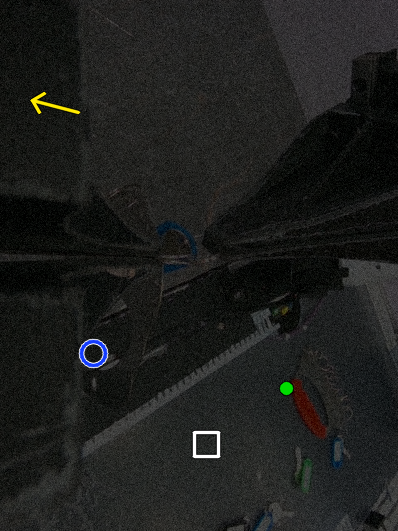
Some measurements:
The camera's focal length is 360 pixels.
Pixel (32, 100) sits 3.0 centimetres from the camera.
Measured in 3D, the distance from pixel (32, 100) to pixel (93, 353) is 42.1 centimetres.
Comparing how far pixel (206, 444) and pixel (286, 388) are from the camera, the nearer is pixel (206, 444).
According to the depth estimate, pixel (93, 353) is 42.0 centimetres from the camera.
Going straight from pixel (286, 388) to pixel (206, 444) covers 16.6 centimetres.
